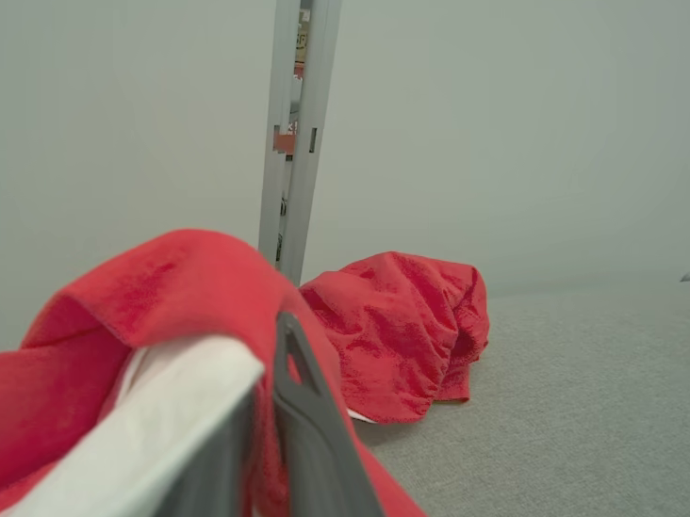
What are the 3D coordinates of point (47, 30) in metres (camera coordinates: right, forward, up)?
(-0.333, 0.476, 0.263)

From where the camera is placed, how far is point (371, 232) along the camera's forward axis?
0.785m

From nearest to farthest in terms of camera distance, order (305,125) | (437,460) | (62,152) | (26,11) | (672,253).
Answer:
1. (437,460)
2. (26,11)
3. (62,152)
4. (305,125)
5. (672,253)

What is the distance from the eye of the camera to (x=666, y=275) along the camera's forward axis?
45.49 inches

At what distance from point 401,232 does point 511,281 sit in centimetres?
28.5

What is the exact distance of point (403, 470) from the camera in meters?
0.308

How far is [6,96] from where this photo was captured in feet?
1.577

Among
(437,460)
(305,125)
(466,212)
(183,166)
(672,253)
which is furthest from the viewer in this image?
(672,253)

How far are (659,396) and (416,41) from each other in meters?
0.514

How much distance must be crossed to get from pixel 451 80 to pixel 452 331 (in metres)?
0.494

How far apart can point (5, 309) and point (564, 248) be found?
98.6 cm

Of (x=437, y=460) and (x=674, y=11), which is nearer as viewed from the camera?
(x=437, y=460)

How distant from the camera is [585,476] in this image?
0.326 metres

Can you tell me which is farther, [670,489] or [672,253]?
[672,253]

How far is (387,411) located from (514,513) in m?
0.091

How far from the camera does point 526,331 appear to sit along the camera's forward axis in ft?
1.627

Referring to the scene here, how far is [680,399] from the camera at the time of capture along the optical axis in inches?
16.62

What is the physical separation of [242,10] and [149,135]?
0.192 metres

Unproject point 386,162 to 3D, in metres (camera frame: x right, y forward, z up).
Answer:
(0.060, 0.743, 0.146)

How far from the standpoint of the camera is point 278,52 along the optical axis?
0.612 m

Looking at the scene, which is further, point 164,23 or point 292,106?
point 292,106

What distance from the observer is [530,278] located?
3.219ft

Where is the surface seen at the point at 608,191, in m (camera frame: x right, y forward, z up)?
(0.478, 0.965, 0.121)
